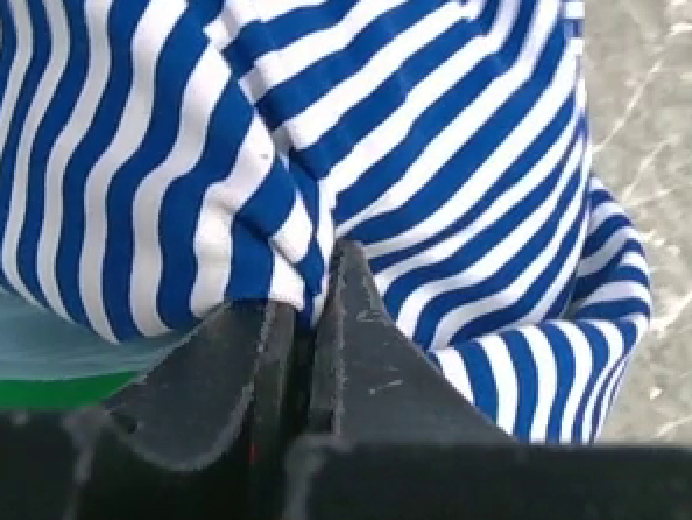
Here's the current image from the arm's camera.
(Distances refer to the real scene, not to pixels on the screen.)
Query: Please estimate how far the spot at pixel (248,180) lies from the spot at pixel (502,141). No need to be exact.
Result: 5 cm.
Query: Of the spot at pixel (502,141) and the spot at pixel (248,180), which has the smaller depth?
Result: The spot at pixel (248,180).
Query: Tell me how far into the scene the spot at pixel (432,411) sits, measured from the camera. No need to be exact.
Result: 8 cm.
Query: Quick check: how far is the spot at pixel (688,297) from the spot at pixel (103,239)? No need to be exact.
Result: 50 cm.
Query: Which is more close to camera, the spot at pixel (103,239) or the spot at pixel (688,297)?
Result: The spot at pixel (103,239).
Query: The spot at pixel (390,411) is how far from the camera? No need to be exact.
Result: 8 cm.
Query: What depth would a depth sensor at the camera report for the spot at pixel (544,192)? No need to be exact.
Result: 16 cm.
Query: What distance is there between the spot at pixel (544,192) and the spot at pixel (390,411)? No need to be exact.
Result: 9 cm.
